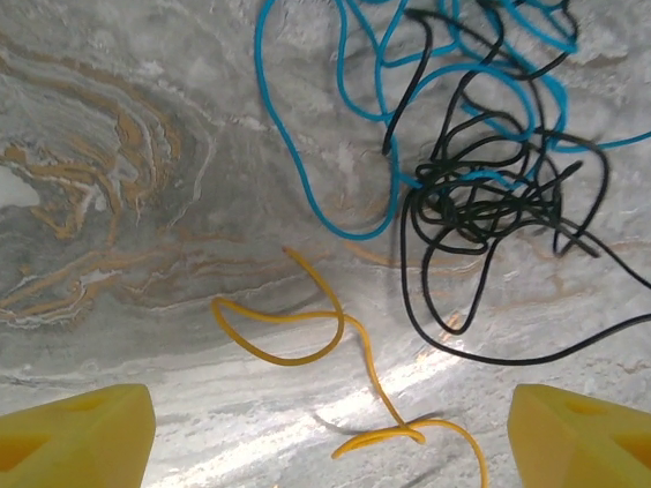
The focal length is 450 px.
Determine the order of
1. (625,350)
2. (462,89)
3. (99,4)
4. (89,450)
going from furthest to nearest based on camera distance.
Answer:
(625,350) → (462,89) → (99,4) → (89,450)

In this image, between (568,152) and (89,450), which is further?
(568,152)

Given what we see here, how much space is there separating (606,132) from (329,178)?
0.113 m

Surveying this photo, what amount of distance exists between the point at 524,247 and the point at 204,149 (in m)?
0.119

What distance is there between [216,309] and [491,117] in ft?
0.381

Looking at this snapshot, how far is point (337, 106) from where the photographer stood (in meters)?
0.148

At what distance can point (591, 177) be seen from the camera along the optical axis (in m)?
0.174

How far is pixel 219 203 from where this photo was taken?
14.1 cm

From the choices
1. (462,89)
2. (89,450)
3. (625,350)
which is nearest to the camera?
(89,450)

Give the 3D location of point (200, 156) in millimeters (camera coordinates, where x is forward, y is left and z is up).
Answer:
(139, 39, 27)

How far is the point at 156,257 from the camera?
0.137 metres

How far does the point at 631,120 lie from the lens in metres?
0.177

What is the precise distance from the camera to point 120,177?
0.134 meters

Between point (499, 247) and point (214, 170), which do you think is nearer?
point (214, 170)

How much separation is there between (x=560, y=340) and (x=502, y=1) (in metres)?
0.128

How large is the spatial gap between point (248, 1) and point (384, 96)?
0.172ft

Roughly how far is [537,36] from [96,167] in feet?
0.520

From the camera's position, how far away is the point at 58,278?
5.16 inches

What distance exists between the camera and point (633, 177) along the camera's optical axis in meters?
0.179

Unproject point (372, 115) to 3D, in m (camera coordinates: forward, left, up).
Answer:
(0.150, -0.015, 0.043)

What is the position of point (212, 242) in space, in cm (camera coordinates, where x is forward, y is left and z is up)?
(14.1, 3.5, 0.0)

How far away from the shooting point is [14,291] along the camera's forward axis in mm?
128

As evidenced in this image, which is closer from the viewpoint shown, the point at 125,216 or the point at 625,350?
the point at 125,216
